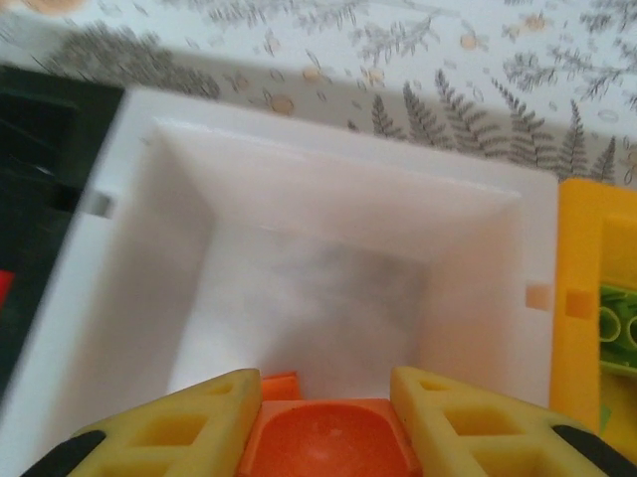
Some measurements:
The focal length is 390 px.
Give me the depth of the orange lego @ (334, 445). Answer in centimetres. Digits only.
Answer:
6.9
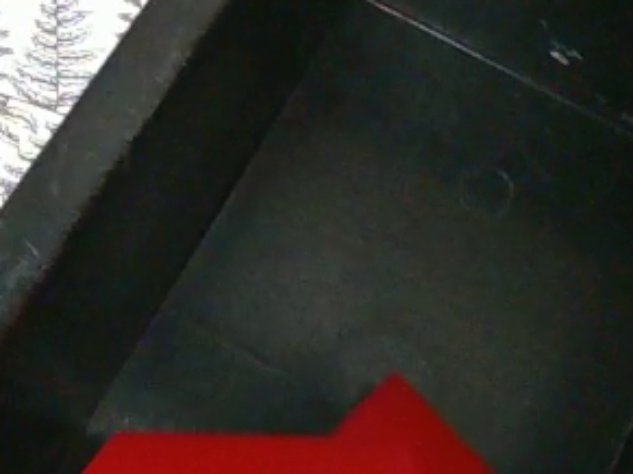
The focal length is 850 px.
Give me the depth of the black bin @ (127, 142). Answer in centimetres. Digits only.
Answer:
10.8
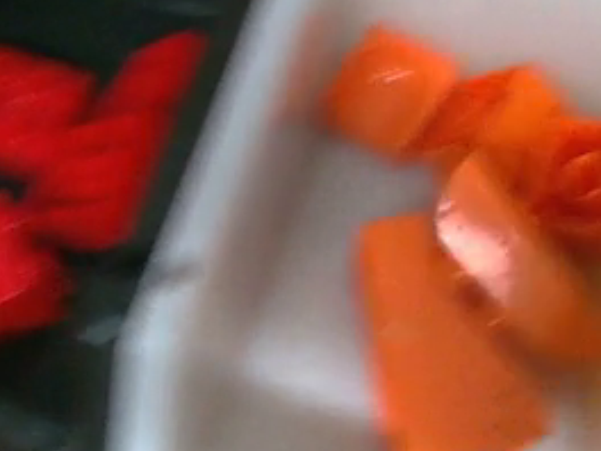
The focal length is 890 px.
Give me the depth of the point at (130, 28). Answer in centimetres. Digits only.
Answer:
30.2
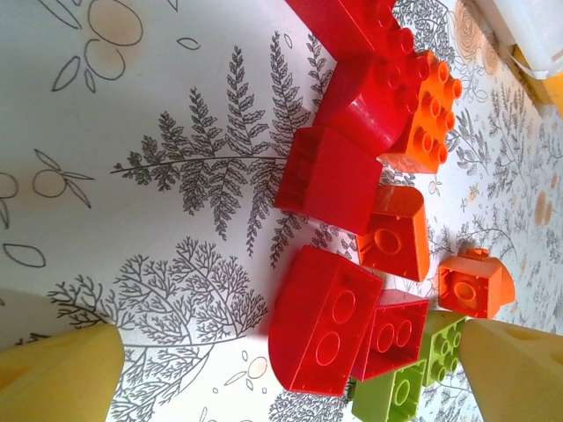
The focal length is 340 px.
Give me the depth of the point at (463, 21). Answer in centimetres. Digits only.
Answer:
20.5
